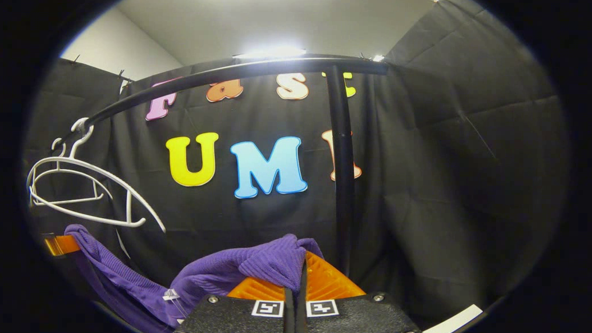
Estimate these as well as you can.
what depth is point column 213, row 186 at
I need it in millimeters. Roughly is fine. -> Approximately 876 mm.
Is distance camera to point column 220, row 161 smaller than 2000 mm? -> Yes.
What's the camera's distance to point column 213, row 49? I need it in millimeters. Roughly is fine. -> 2060 mm, roughly.
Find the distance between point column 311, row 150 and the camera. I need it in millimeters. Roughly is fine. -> Roughly 964 mm.
